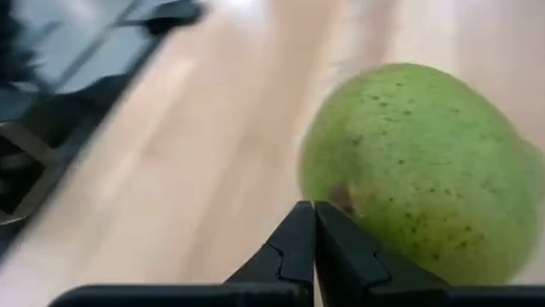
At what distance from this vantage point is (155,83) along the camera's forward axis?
0.833 ft

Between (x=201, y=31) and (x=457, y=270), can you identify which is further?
(x=201, y=31)

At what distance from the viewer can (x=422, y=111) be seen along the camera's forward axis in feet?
0.345

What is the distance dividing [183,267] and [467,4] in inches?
9.59

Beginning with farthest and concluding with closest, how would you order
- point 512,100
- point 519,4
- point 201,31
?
1. point 201,31
2. point 519,4
3. point 512,100

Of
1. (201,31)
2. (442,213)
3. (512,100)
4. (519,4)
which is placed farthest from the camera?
(201,31)

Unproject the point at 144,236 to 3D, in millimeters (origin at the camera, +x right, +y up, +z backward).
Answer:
(-65, -42, -171)

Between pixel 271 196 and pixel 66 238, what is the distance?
115 millimetres

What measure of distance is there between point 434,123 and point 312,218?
4.9cm

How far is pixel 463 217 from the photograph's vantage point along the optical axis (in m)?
0.091

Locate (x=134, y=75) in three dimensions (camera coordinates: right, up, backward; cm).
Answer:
(-10.8, 6.1, -26.7)

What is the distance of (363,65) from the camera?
212 mm

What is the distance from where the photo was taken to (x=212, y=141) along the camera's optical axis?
202 millimetres

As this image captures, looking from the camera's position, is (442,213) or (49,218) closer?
(442,213)

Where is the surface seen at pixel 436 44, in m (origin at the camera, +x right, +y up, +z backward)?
(0.103, 0.068, -0.208)

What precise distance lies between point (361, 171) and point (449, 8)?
0.188 meters

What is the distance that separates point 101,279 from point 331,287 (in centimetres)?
13.0

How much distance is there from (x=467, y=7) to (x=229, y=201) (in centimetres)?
20.4

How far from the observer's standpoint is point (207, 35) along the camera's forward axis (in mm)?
278

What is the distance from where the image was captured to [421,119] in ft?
0.339

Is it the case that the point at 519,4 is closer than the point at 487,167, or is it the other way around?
the point at 487,167

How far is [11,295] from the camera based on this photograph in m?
0.168

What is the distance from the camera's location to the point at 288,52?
0.239 metres
